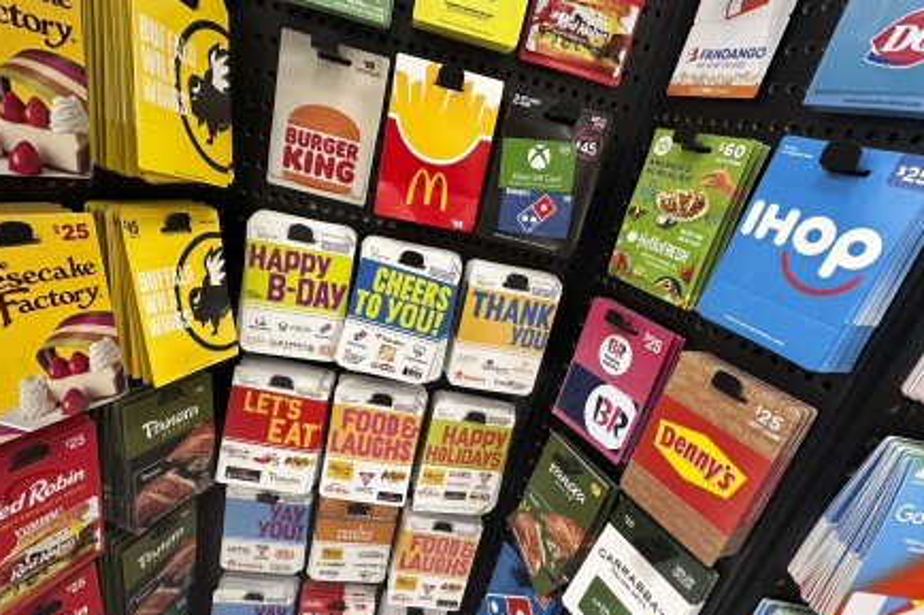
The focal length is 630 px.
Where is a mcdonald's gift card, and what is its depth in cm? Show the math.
Pixel: (435, 145)
Edge pixels: (426, 224), (439, 67)
Span in the image = √((439 - 426)² + (224 - 67)²) = 158 px
Real span ≈ 12.3 cm
Depth = focal length · real span / span in the image = 630 · 12.3 / 158 = 49.0 cm
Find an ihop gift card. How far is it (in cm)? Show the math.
Pixel: (827, 250)
Edge pixels: (741, 335), (920, 156)
Span in the image = √((920 - 741)² + (335 - 156)²) = 253 px
Real span ≈ 14.3 cm
Depth = focal length · real span / span in the image = 630 · 14.3 / 253 = 35.6 cm
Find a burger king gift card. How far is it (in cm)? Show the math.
Pixel: (324, 118)
Edge pixels: (326, 43), (326, 196)
Span in the image = 196 - 43 = 153 px
Real span ≈ 11.8 cm
Depth = focal length · real span / span in the image = 630 · 11.8 / 153 = 48.6 cm
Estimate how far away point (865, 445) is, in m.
0.369
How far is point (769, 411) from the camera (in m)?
0.384
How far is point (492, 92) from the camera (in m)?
0.485
